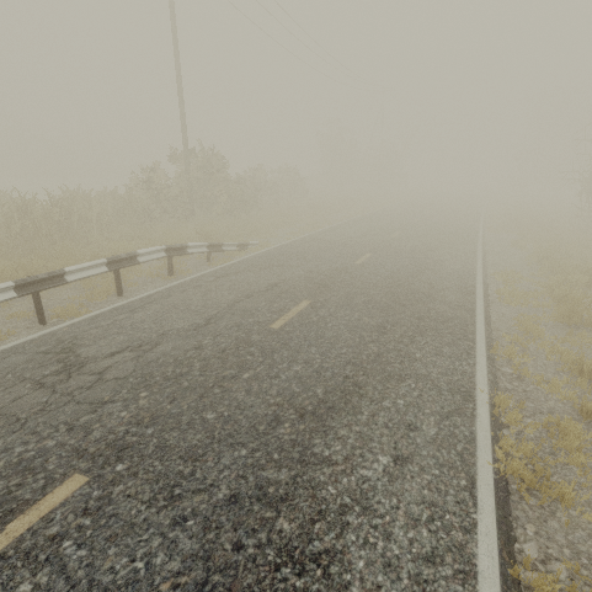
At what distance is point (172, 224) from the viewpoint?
1814 cm

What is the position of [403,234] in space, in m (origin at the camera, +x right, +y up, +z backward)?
(4.95, 2.76, -18.31)

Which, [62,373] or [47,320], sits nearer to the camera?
[62,373]

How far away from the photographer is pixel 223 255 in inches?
556

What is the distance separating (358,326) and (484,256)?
10.1 m

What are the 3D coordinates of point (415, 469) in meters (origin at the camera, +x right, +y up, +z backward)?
(1.26, -1.83, -3.94)

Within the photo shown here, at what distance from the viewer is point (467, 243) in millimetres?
17381

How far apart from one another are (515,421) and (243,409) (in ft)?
11.7

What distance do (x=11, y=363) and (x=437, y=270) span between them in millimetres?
10848

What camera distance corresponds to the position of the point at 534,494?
3.89 metres

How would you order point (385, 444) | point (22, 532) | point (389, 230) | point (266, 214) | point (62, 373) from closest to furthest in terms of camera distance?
point (22, 532)
point (385, 444)
point (62, 373)
point (389, 230)
point (266, 214)

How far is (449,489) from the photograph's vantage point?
146 inches

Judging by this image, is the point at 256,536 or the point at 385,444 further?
the point at 385,444

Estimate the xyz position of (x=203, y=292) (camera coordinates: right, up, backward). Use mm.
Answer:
(-2142, 48, -9334)

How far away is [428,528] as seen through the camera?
3258 millimetres

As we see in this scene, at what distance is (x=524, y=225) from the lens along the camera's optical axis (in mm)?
23439

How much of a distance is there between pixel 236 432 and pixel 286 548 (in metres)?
1.54

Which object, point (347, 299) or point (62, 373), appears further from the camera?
point (347, 299)

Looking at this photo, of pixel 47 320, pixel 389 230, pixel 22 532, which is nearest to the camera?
pixel 22 532

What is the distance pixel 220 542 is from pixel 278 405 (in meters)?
1.99

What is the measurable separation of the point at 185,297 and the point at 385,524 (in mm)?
6856

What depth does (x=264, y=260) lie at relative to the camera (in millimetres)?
12705
